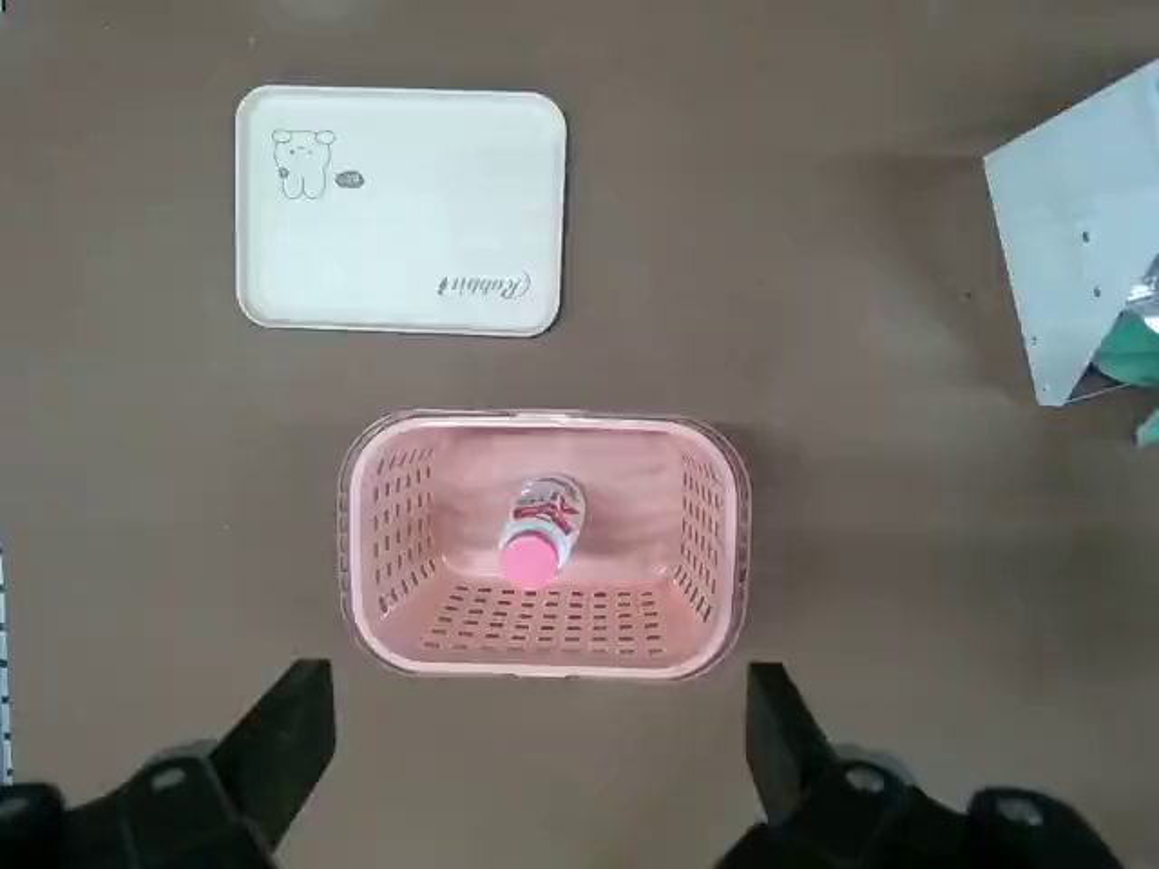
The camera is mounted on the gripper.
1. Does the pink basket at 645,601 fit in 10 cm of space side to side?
no
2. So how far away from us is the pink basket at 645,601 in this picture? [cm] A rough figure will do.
64
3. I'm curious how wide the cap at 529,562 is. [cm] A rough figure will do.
4
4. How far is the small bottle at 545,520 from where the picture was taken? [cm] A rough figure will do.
51
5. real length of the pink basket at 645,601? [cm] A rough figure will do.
30
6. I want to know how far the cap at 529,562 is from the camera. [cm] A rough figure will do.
48
